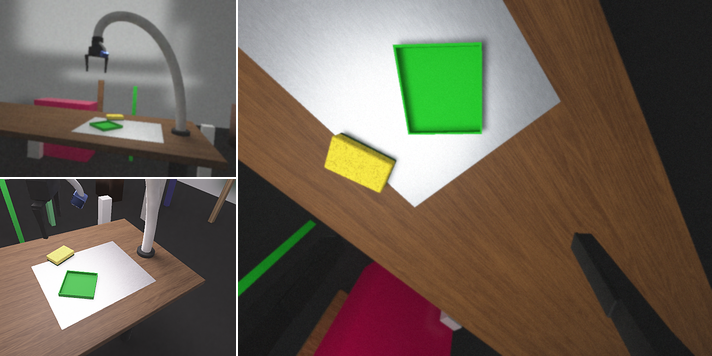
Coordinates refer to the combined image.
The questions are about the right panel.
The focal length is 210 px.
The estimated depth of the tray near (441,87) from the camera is 32.3cm.
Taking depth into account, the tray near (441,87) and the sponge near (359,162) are 19.1cm apart.
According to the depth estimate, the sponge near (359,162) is 36.0cm from the camera.
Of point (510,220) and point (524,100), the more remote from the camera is point (510,220).
